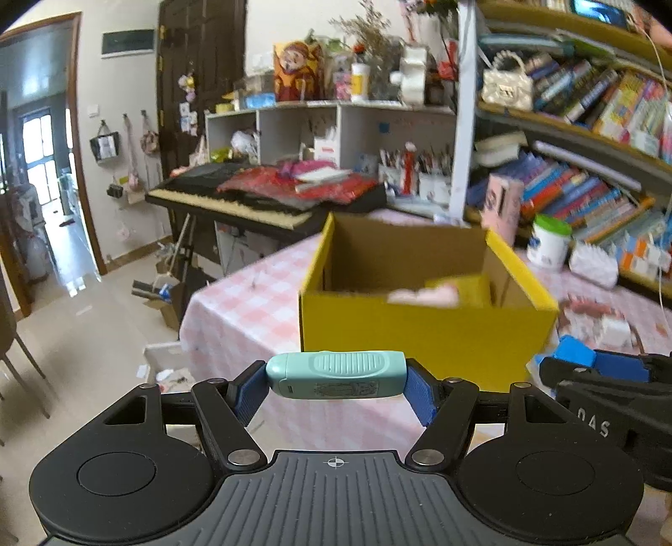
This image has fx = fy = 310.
<question>From the camera, how far is the surface at (274, 133)? Round it. Reply in plain English.</question>
<answer>About 4 ft from the camera.</answer>
<question>By what amount is the surface at (166, 54) deeper than the surface at (228, 118)? Round it. Reply in plain English.</question>
<answer>Roughly 1 ft farther from the camera.</answer>
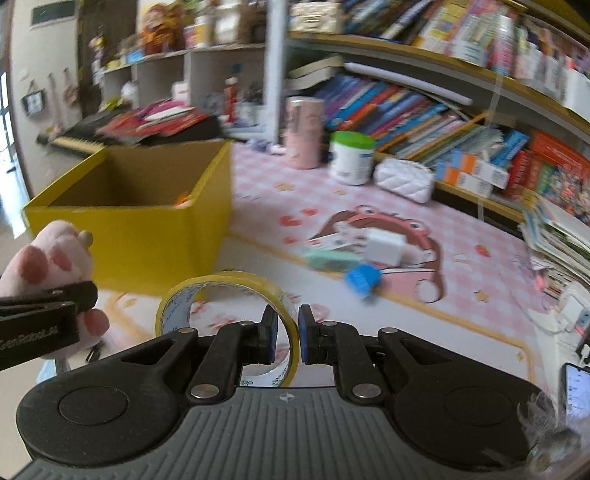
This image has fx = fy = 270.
<question>From the camera, how far is the surface at (380, 68)? Round it. Reply in plain English.</question>
<answer>About 2 ft from the camera.</answer>
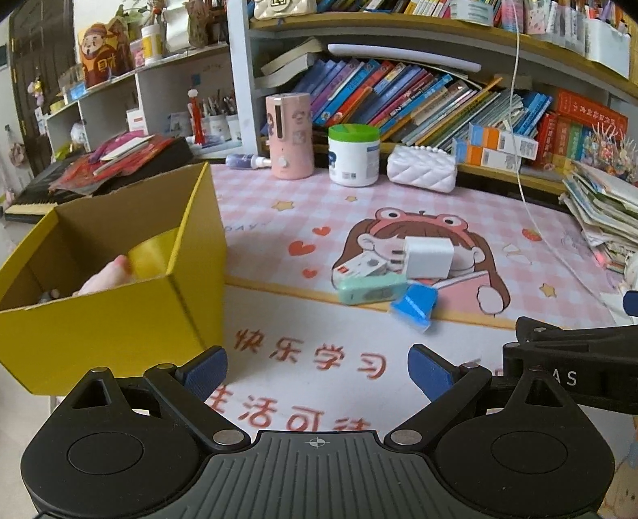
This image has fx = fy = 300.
<question>From the camera, how far is the surface at (249, 135)? Round it. Reply in plain English.</question>
<answer>About 2 ft from the camera.</answer>
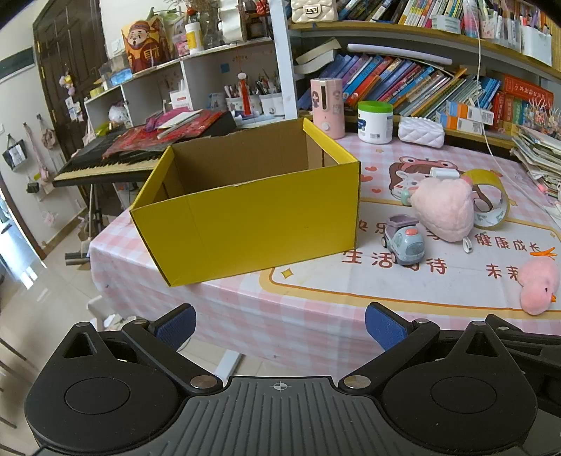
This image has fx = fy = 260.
<question>From the camera, how far is the surface at (409, 250)? Round it. Reply in plain English.</question>
<answer>About 1 ft from the camera.</answer>
